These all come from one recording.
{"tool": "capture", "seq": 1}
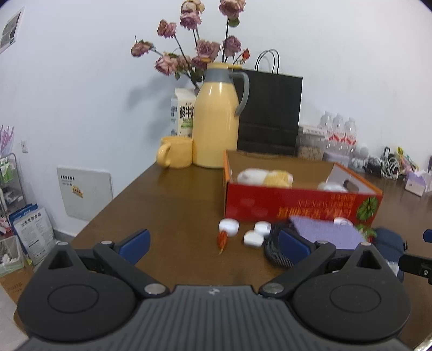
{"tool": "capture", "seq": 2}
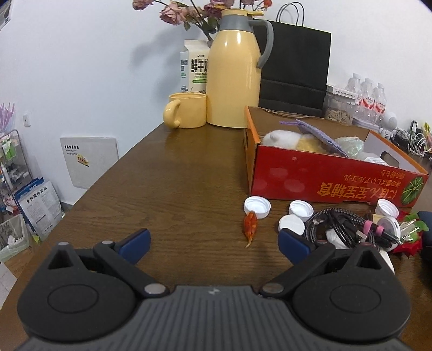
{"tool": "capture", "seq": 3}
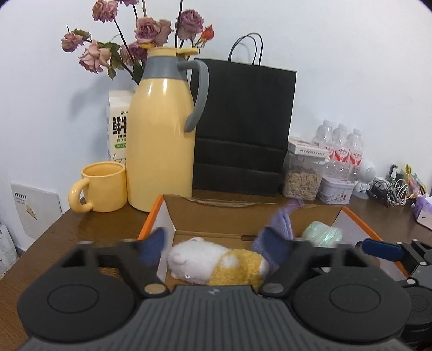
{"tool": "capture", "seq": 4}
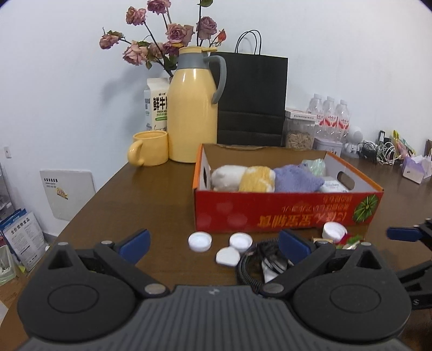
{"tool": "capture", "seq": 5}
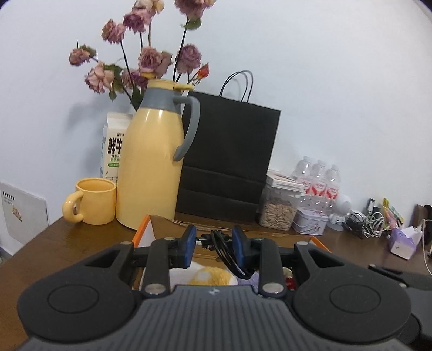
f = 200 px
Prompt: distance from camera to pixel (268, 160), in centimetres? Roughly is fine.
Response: around 51 centimeters

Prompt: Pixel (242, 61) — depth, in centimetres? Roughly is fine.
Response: around 56 centimeters

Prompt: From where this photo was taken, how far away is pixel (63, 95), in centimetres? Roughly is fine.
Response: around 55 centimeters

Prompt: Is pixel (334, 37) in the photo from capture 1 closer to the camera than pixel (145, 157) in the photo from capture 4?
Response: no

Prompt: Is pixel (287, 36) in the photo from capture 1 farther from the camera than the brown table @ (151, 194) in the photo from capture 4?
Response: yes

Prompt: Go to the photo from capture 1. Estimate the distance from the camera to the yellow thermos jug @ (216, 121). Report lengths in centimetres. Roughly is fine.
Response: around 54 centimeters

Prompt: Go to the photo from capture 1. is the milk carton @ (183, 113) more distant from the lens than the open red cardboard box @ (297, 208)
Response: yes

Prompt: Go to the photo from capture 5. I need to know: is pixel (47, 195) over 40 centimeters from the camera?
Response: yes

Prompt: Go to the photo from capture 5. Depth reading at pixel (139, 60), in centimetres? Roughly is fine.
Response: around 36 centimeters

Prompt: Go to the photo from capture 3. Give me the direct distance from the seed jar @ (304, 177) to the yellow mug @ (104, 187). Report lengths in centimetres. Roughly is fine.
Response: around 46 centimeters

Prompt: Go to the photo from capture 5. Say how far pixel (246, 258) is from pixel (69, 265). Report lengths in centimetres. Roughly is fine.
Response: around 29 centimeters

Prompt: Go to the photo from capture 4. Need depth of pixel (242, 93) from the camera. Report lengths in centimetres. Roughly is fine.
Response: around 59 centimeters

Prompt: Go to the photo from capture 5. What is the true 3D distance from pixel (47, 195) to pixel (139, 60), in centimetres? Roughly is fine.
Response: around 68 centimeters

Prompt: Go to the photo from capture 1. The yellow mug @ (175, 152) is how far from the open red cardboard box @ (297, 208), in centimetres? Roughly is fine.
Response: around 36 centimeters

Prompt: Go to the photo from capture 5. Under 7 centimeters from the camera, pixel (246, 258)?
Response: no

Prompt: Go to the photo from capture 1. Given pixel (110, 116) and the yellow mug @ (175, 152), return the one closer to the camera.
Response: the yellow mug @ (175, 152)

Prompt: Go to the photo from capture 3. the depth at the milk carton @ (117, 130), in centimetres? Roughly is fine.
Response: around 40 centimeters

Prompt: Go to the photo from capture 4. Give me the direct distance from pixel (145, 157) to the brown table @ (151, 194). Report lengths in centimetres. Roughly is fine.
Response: around 16 centimeters

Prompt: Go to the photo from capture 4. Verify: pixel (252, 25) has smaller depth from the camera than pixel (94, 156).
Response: yes

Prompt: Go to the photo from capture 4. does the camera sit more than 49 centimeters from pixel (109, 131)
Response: yes

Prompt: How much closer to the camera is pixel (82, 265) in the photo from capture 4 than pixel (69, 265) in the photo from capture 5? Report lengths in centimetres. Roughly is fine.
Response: 16 centimeters

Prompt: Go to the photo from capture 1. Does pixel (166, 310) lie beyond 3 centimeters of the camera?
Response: yes

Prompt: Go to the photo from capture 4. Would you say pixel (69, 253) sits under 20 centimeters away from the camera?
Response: yes

